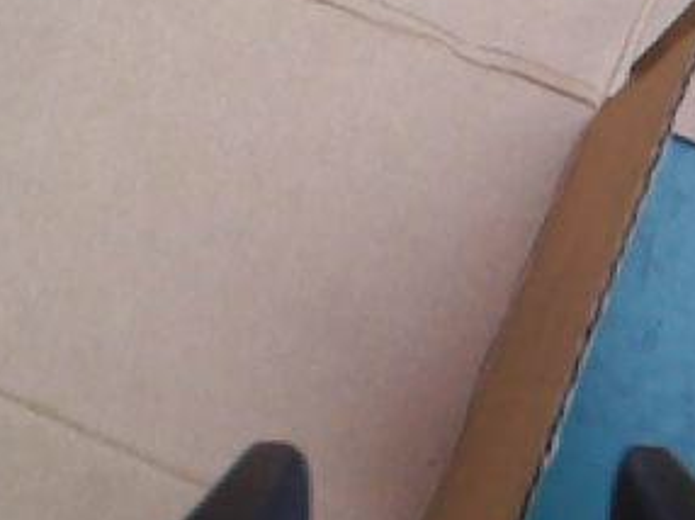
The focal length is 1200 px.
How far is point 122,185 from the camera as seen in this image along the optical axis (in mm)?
250

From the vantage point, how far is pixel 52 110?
25.4 centimetres

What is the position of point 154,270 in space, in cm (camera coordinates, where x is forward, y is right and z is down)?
(24.8, -3.9, 0.2)

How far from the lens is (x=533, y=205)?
0.781 feet

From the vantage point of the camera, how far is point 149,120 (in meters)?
0.250

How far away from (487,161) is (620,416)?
0.057m

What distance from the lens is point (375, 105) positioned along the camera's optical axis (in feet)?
0.801

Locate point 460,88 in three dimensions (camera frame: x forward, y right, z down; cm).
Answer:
(24.2, 2.3, -3.5)

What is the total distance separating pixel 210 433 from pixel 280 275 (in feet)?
0.112

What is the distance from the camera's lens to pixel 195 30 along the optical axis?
0.822ft

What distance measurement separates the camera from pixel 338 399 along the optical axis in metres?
0.240

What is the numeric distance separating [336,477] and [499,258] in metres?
0.054

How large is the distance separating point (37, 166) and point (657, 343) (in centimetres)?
13.1

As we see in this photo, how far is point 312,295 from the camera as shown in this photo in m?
0.243

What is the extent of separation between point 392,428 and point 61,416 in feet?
0.218

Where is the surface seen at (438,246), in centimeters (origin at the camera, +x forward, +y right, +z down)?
(24.0, 1.8, -0.3)

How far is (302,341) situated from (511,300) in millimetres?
43

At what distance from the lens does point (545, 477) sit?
0.235 m
